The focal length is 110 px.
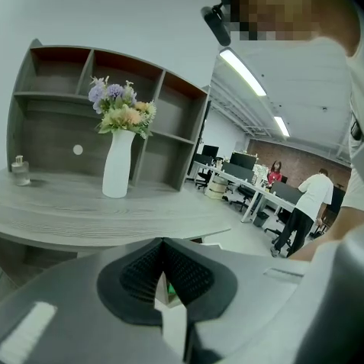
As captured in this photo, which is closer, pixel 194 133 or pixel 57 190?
pixel 57 190

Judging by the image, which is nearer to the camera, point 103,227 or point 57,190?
point 103,227

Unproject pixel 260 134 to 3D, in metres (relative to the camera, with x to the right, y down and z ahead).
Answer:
(3.161, -1.825, 4.081)

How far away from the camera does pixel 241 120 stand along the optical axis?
12.230ft

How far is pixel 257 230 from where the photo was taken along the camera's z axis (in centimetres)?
197.9

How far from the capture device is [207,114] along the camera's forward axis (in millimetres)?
3311

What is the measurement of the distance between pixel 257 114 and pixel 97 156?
4328mm

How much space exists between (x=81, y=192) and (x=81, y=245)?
23.8 cm

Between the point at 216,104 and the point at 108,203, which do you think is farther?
the point at 216,104

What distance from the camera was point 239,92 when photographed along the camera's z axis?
2.340 m

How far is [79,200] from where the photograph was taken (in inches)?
10.43

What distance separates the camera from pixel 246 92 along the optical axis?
7.298 feet

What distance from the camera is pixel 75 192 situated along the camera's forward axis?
0.291 m

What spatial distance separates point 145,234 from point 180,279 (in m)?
0.204

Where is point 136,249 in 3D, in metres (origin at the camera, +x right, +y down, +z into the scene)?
(-0.034, 0.053, 0.078)

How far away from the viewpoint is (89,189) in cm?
34.3

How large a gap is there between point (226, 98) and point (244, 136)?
2.139m
